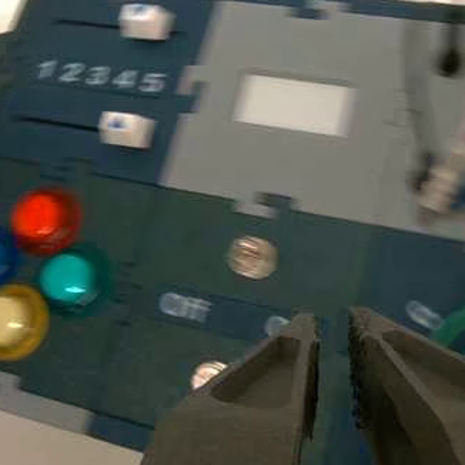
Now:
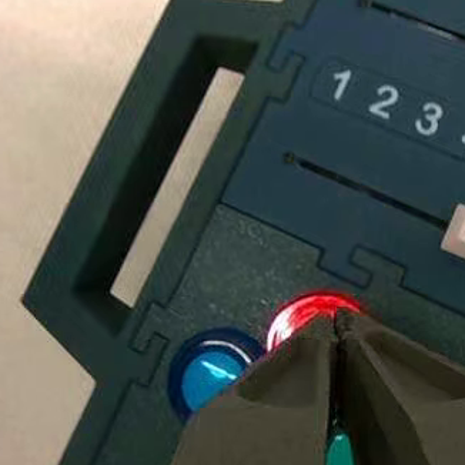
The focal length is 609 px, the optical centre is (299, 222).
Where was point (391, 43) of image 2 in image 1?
[73, 39]
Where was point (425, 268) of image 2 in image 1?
[102, 159]
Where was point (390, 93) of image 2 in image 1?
[71, 67]
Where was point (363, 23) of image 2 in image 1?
[56, 32]
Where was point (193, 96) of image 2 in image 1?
out of view
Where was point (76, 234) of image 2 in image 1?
out of view
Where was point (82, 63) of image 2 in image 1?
out of view
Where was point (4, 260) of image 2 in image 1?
out of view
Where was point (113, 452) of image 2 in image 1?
out of view
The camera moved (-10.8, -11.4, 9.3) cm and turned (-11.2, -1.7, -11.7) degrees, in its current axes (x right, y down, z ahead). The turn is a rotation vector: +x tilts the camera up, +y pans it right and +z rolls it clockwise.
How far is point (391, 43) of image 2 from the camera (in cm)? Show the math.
Same point in image 1: (73, 39)
Lens distortion: small
Without the rotation = (73, 39) rotated by (11.2, 1.7, 11.7) degrees = (131, -143)
Disparity in x = 131 - 391 = -260 px
Pixels from centre = 131 - 299 = -168 px
Depth = (focal length * move right - pixels from centre * move ahead) / disparity = (609 * (-10.8) - (-168) * 9.3) / (-260) = (-6577.2 - (-1562.4)) / (-260) = -5014.8 / (-260) = 19.3 cm
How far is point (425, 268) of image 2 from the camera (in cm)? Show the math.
Same point in image 1: (102, 159)
Lens distortion: small
Without the rotation = (102, 159) rotated by (11.2, 1.7, 11.7) degrees = (143, -3)
Disparity in x = 143 - 425 = -282 px
Pixels from centre = 143 - 299 = -156 px
Depth = (focal length * move right - pixels from centre * move ahead) / disparity = (609 * (-10.8) - (-156) * 9.3) / (-282) = (-6577.2 - (-1450.8)) / (-282) = -5126.4 / (-282) = 18.2 cm
